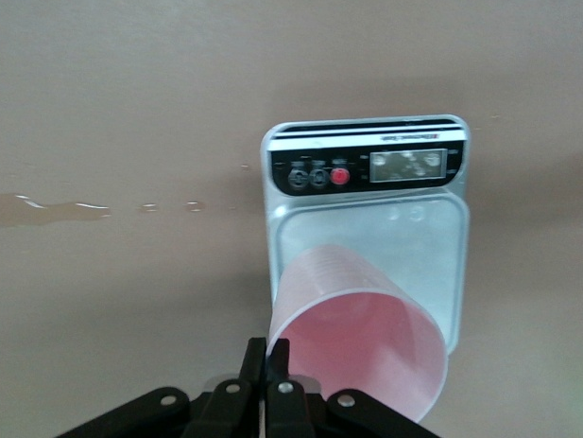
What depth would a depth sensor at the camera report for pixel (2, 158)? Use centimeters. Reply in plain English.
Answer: Relative to the camera, pixel (2, 158) sits at a depth of 25.8cm.
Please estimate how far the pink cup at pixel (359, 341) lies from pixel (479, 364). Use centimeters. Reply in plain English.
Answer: The vector from the pink cup at pixel (359, 341) to pixel (479, 364) has a length of 22.8cm.
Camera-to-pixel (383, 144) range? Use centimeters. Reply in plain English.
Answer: The depth of pixel (383, 144) is 24.5cm.
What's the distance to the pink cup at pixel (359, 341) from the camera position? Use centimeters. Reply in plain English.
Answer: Along the camera's viewing axis, the pink cup at pixel (359, 341) is 22.0cm out.
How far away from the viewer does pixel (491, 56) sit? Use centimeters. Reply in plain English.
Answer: In this image, the depth of pixel (491, 56) is roughly 26.9cm.
